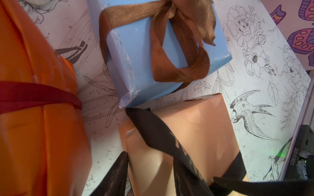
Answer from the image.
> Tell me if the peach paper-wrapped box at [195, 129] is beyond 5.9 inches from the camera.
No
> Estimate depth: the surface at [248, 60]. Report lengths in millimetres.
It's roughly 263 millimetres from the lens.
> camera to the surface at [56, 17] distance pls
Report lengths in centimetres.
14.7 centimetres.
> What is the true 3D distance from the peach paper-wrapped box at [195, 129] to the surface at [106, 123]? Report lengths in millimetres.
They're about 112 millimetres apart.
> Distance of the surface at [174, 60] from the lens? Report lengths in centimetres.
That's 9.9 centimetres.
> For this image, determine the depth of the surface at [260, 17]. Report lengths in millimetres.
It's 305 millimetres away.
